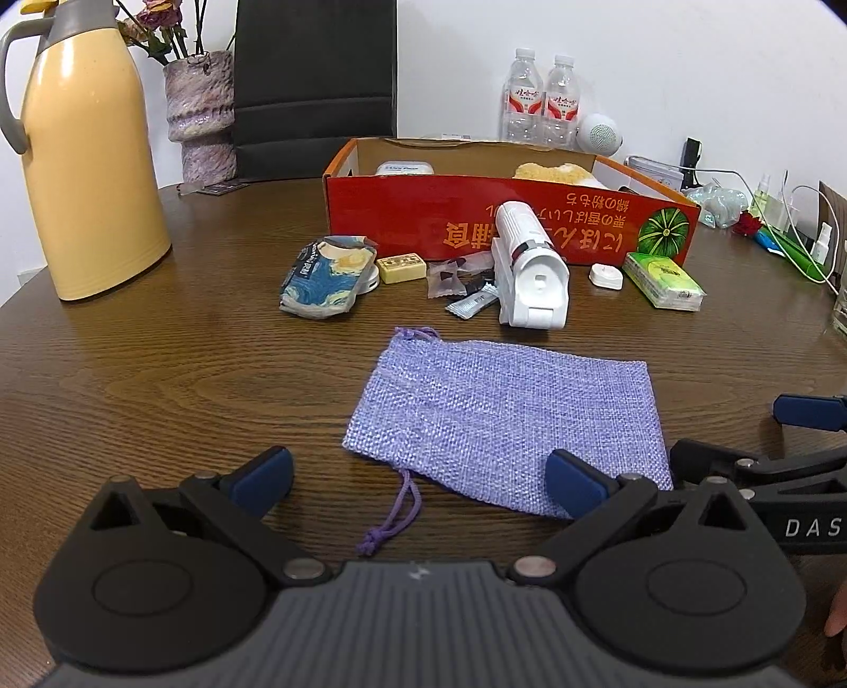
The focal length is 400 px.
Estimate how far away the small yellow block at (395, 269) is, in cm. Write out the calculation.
True size ≈ 3.5 cm
Edge pixels: (377, 272), (427, 264)
Apparent size = √((427 − 377)² + (272 − 264)²) = 51 px
Depth = focal length × true size / apparent size = 400 × 3.5 / 51 = 27.5 cm
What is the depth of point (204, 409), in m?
0.176
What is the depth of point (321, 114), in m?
0.488
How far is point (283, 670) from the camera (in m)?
0.036
